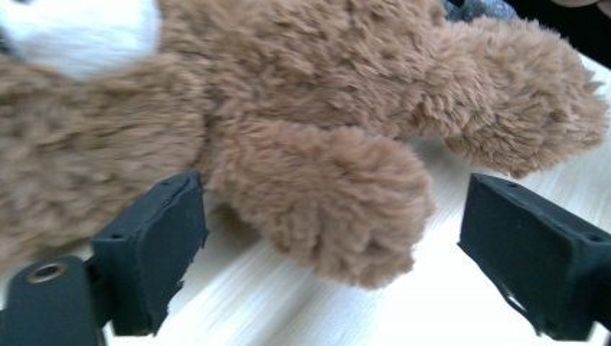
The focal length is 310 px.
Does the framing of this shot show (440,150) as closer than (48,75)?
No

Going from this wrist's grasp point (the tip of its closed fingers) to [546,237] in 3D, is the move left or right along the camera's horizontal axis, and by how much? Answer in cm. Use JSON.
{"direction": "right", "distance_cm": 4.1}

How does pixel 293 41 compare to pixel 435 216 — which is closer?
pixel 293 41

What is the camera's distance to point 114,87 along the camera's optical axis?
0.130m

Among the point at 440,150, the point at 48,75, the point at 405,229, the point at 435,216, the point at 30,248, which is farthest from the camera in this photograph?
the point at 440,150

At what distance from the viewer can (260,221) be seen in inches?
5.03

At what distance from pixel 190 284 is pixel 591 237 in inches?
6.16

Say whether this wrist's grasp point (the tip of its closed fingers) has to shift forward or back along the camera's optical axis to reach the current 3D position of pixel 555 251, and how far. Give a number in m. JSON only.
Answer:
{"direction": "back", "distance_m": 0.050}

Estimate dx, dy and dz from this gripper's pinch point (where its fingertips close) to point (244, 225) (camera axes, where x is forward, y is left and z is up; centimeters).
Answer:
(6.6, 4.5, -2.3)

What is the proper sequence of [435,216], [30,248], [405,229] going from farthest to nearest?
[435,216] → [30,248] → [405,229]

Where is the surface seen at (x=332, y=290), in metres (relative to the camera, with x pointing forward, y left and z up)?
(0.169, -0.014, -0.063)

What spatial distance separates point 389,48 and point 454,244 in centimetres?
12.6

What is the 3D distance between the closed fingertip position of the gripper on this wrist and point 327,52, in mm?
71

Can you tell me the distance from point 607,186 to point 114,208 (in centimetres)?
34.6

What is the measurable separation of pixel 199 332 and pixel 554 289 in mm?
142

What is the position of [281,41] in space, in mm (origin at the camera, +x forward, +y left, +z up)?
(140, 11, 59)

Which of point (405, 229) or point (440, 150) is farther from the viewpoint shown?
point (440, 150)

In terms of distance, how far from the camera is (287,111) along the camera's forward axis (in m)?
0.156

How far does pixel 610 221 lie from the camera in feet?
0.754

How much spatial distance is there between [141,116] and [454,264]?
189mm

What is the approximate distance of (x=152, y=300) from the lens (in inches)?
2.57

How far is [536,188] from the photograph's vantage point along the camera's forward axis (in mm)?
232

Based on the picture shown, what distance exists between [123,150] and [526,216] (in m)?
0.151

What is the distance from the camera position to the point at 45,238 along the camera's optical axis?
0.474ft

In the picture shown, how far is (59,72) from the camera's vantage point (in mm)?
122

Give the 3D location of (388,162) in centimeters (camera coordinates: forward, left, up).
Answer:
(10.4, -2.8, 0.4)

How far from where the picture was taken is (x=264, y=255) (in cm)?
17.2
